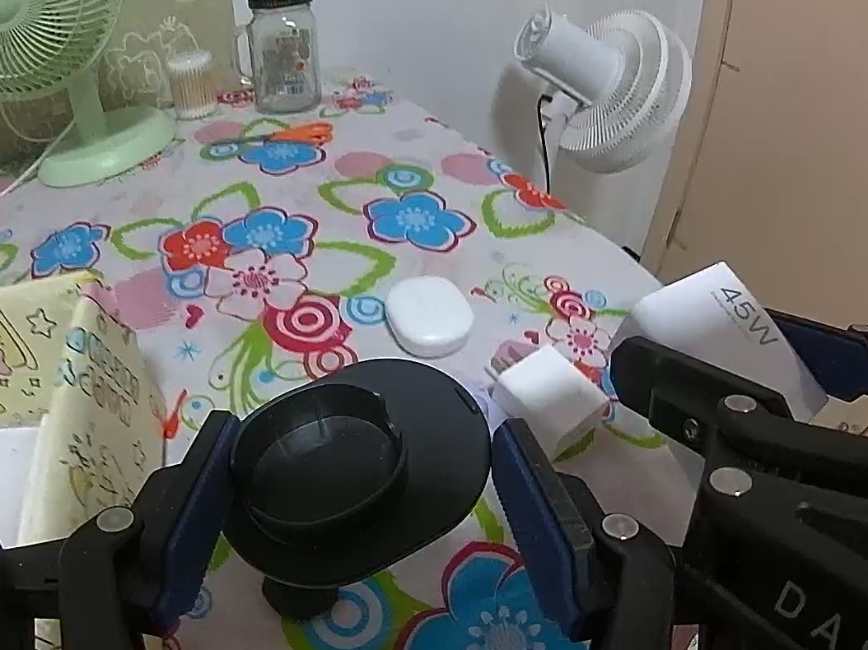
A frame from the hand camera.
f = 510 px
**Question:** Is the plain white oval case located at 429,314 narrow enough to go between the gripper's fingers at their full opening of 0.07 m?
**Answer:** yes

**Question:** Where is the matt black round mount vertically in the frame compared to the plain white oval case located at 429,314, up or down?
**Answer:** down

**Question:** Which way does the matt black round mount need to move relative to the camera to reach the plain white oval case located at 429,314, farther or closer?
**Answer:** farther

